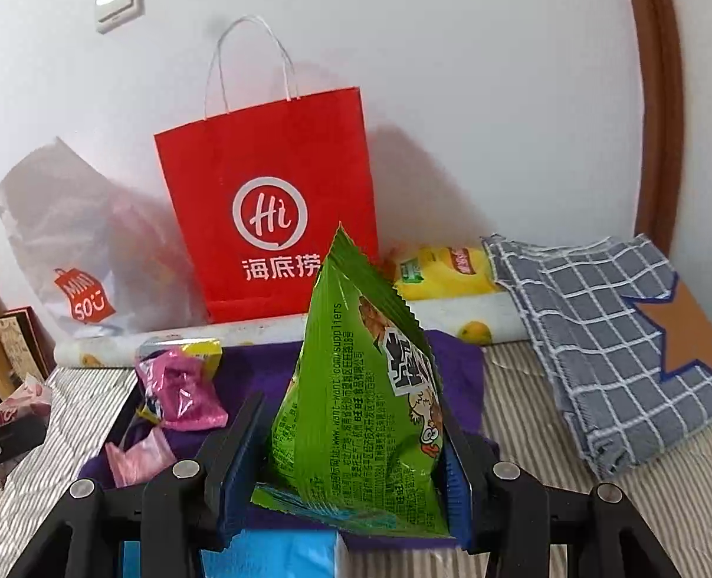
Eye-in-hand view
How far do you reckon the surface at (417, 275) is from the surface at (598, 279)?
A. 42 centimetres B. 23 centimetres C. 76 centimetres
B
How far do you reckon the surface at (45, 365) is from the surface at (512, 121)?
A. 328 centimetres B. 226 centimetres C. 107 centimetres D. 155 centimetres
C
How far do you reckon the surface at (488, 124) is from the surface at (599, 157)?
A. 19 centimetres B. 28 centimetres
A
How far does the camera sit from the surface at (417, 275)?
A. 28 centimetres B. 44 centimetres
B
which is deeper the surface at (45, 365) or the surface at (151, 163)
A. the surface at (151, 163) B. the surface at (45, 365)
B
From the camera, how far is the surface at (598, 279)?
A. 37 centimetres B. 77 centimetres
A
